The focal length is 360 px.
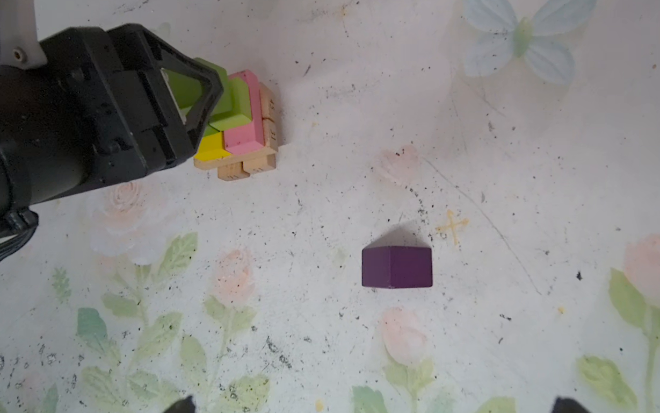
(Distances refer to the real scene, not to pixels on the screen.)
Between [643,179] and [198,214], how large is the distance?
1.219ft

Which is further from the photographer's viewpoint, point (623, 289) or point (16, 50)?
point (623, 289)

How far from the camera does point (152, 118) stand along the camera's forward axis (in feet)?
0.645

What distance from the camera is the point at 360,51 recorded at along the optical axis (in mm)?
328

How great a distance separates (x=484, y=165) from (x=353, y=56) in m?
0.150

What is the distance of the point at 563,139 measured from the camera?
25.7 cm

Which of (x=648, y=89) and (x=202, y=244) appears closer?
(x=648, y=89)

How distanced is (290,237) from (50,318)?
274mm

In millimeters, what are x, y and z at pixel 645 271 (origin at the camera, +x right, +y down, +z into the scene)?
(220, 42, 226)

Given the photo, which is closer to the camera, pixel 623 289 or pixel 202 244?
pixel 623 289

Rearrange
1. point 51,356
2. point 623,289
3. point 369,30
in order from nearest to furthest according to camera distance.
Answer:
1. point 623,289
2. point 369,30
3. point 51,356

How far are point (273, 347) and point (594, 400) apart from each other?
246mm

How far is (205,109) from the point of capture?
0.815 feet

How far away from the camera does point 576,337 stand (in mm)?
235

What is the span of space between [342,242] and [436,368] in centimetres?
11.9

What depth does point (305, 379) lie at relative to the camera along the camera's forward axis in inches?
11.86

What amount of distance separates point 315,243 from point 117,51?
0.183 m

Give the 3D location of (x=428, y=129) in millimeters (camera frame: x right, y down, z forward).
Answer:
(83, -59, 295)

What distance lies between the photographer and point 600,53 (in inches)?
10.09

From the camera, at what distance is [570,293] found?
24.0 centimetres

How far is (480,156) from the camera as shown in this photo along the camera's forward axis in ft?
0.908

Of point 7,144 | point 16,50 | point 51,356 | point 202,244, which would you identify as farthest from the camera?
point 51,356

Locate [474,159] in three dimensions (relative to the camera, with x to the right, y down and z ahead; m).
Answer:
(0.117, -0.035, 0.278)
